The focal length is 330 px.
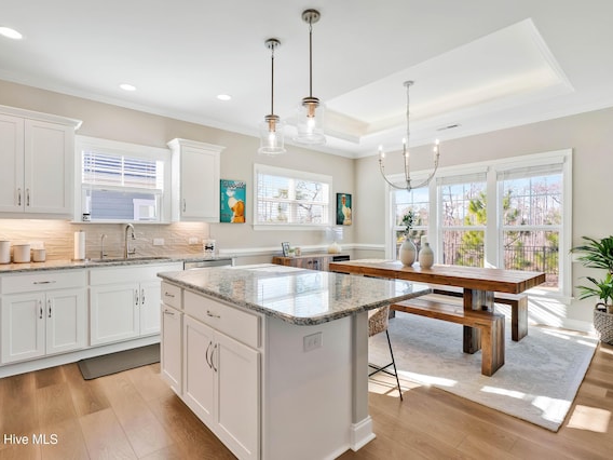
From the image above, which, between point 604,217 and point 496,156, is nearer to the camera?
point 604,217

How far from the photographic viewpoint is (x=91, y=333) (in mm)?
3281

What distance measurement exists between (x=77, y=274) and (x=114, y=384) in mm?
1135

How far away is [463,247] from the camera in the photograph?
527cm

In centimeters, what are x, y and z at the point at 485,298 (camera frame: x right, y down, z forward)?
(182, 70, 336)

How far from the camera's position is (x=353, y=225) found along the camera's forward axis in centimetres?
679

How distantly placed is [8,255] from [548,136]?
251 inches

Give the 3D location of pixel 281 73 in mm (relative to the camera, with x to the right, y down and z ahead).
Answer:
(-253, -1553, 3293)

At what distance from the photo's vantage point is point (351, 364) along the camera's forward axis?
1.97 metres

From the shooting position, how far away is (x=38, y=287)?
300 centimetres

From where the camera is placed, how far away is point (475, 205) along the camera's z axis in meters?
5.13

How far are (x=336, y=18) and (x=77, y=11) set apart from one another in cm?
185

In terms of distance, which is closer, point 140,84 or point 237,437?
point 237,437

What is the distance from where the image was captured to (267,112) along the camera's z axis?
4414 millimetres

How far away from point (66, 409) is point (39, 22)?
288 centimetres

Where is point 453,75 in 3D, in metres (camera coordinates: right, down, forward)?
(1.70, -1.79, 3.82)

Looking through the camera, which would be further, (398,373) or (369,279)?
(398,373)

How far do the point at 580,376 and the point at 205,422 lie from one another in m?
3.15

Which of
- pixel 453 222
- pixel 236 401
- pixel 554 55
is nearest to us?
pixel 236 401

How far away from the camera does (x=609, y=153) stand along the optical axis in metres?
3.96

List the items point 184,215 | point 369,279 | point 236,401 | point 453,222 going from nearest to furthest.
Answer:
point 236,401 < point 369,279 < point 184,215 < point 453,222

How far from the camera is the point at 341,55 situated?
2951mm

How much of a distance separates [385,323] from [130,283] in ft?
8.73
